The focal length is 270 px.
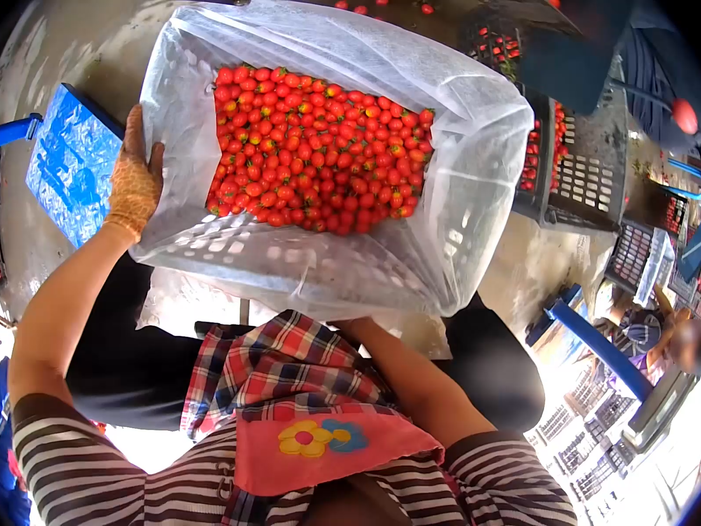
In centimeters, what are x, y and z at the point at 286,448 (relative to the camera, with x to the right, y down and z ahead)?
(-4.7, 13.7, 16.0)

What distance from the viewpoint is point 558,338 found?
790mm

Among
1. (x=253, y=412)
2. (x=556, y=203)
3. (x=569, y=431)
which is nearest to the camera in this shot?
(x=253, y=412)

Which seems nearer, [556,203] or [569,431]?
[556,203]

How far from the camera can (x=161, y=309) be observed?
0.578m

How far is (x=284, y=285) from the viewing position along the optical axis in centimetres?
31.5

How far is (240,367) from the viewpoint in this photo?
298 mm

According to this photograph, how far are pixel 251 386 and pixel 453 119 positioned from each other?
47.5 cm

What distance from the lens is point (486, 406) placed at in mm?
357

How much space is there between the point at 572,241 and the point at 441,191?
2.444 feet

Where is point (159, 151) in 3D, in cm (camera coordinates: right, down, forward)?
(-22.7, -13.8, 24.3)

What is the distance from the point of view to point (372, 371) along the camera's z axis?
36.0 centimetres

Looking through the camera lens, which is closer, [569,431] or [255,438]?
[255,438]

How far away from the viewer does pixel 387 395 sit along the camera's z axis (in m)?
0.338

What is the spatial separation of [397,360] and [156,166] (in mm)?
401

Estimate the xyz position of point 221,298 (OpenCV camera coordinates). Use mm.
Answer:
(-320, 86, 609)

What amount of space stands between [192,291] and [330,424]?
1.777 feet

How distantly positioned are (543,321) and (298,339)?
97.2 cm

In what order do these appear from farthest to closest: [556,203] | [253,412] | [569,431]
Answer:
[569,431], [556,203], [253,412]

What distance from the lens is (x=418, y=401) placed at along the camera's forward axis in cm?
29.4

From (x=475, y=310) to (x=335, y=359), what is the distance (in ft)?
0.952

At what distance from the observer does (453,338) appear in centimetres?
46.3
